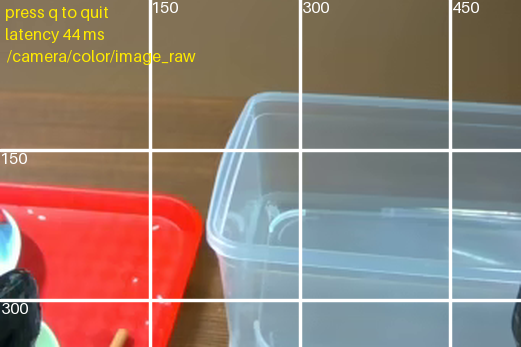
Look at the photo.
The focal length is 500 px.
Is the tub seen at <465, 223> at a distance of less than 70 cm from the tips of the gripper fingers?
yep

